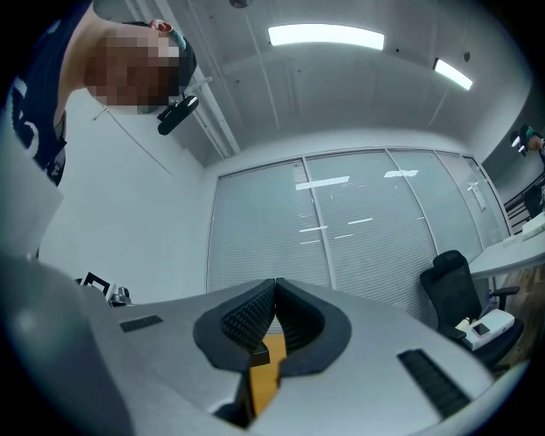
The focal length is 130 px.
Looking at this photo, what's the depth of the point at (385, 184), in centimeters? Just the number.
102.8
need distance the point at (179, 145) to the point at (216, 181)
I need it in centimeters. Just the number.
63.9
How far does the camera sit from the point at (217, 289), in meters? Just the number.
0.972
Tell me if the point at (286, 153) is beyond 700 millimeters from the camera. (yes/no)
yes
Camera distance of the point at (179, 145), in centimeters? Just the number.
118.6
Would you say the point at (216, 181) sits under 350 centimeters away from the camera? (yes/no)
yes
